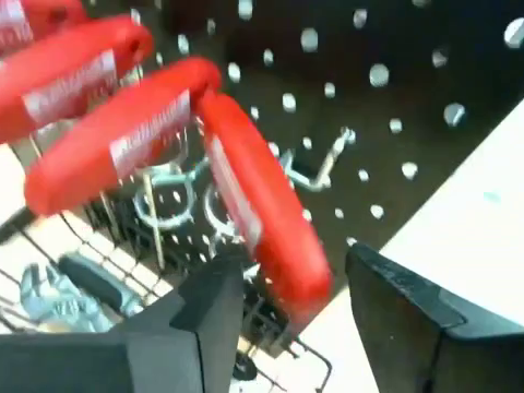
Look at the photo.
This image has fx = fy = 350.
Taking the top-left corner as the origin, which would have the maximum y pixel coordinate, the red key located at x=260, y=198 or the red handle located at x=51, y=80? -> the red key
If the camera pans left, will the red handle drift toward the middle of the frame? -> yes
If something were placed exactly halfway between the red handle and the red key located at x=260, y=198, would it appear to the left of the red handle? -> no
